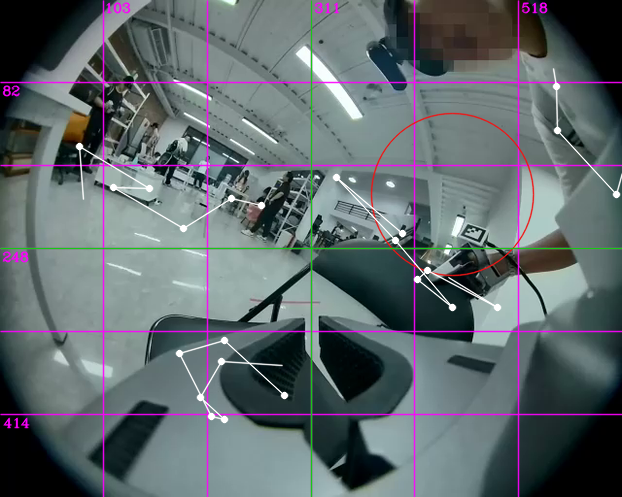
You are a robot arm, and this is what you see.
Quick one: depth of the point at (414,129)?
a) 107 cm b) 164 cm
b

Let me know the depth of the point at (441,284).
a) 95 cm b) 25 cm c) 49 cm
b

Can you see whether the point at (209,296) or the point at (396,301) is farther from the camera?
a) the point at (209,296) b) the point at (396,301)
a

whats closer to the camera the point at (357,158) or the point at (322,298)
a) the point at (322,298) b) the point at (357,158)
a

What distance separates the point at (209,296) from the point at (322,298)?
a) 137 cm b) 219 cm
a

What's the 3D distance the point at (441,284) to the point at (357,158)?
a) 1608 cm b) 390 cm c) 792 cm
b

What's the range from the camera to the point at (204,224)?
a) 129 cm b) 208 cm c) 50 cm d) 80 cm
b

